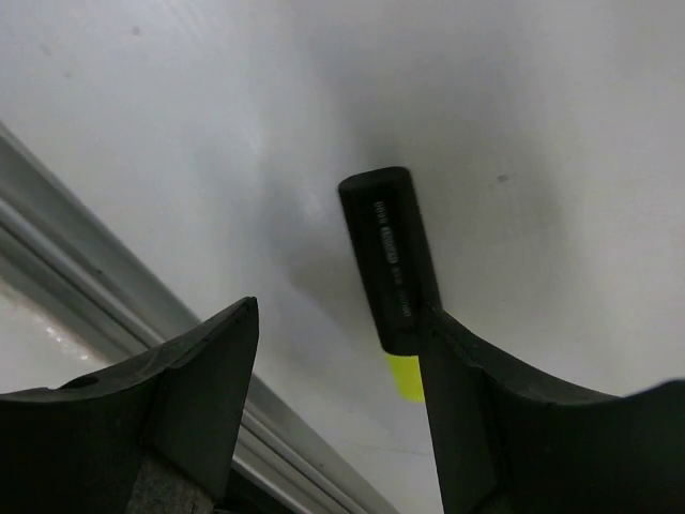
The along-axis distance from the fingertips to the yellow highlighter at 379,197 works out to 1.5 cm.
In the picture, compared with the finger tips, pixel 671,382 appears lower.
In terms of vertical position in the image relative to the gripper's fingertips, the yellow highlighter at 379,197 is further up.
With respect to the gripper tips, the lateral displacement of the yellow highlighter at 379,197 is 1.4 cm to the right.
